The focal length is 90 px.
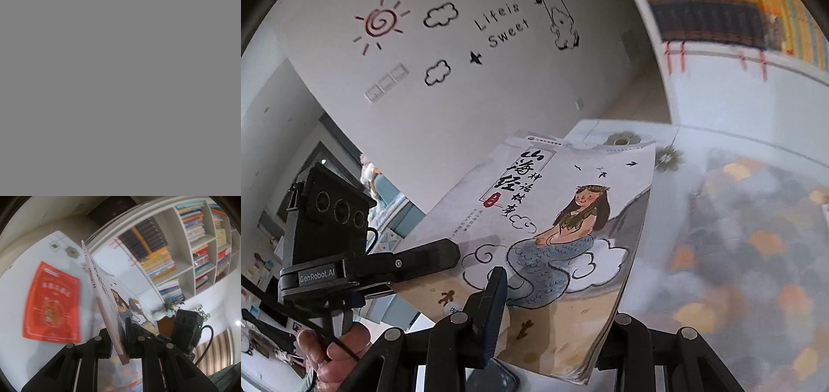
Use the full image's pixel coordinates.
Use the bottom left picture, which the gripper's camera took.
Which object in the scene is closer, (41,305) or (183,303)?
(41,305)

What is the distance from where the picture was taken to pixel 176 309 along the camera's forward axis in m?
0.899

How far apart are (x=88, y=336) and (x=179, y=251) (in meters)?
0.924

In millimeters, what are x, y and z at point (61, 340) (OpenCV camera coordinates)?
(-146, 111, 178)

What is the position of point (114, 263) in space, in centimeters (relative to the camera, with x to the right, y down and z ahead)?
(-3.0, -20.2, 53.9)

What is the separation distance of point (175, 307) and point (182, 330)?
0.933 metres

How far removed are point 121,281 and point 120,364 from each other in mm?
527

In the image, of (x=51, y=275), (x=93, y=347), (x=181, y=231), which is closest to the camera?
(x=93, y=347)

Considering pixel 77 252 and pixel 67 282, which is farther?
pixel 77 252

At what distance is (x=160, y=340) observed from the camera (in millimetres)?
182

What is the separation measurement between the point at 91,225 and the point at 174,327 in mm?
3743

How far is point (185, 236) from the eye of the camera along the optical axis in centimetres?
38.8

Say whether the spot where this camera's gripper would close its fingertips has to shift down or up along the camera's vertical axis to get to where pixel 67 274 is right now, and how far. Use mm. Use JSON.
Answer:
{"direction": "up", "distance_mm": 110}

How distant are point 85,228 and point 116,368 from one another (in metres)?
3.180

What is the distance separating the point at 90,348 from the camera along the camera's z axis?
6.8cm

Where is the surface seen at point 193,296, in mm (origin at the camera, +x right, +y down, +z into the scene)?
(868, 0, 835)

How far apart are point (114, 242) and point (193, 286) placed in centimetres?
88.0

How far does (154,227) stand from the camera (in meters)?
0.365

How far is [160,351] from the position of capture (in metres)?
0.069

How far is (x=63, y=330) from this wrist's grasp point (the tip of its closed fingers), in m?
0.165

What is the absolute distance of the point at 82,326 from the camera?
277mm

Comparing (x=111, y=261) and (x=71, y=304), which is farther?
(x=111, y=261)

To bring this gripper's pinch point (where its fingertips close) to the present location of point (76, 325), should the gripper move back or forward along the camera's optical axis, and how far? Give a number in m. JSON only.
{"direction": "forward", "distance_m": 0.104}

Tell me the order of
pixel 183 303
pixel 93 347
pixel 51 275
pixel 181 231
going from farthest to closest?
pixel 183 303 > pixel 181 231 > pixel 51 275 > pixel 93 347

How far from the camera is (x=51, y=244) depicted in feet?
0.895

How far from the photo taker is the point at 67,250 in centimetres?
34.6

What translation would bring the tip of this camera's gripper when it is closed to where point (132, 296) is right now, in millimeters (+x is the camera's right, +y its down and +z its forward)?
(105, -30, 600)
